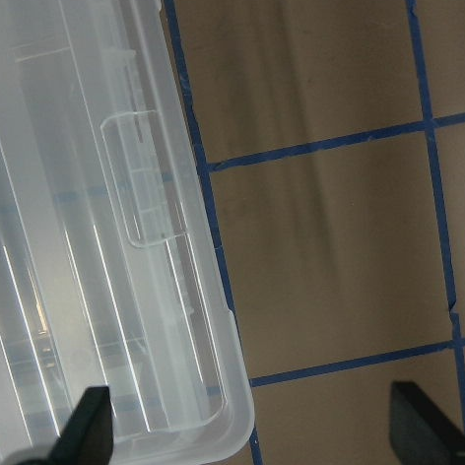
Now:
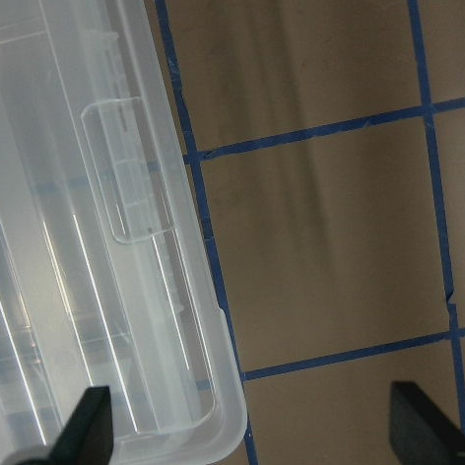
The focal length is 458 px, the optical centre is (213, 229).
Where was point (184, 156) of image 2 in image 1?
[196, 166]
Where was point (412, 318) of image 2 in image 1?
[416, 326]
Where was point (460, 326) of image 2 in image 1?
[463, 335]
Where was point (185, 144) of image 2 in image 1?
[195, 156]
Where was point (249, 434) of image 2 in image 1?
[255, 441]
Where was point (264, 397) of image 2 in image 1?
[271, 402]
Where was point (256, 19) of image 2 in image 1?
[265, 39]
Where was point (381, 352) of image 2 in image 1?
[386, 359]
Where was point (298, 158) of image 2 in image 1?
[305, 170]
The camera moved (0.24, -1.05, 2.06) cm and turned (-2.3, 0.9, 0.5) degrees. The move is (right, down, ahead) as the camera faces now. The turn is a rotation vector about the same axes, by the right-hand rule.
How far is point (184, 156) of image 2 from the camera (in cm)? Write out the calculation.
Same point in image 1: (196, 166)
Lens distortion: small
Corrected for the turn = (196, 166) rotated by (2.3, -0.9, -0.5) degrees = (188, 147)
Disparity in y = 147 - 156 = -9 px, too small to triangulate
Estimated depth ~ 45.9 cm
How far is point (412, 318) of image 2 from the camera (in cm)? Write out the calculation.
Same point in image 1: (416, 326)
Lens distortion: small
Corrected for the turn = (416, 326) rotated by (2.3, -0.9, -0.5) degrees = (407, 305)
Disparity in y = 305 - 318 = -13 px
Pixels from centre = 305 - 229 = 76 px
Depth = (focal length * move down - pixels from centre * move ahead) / disparity = (458 * (-1.05) - 76 * 2.06) / (-13) = (-480.9 - 156.56) / (-13) = -637.46 / (-13) = 49.0 cm
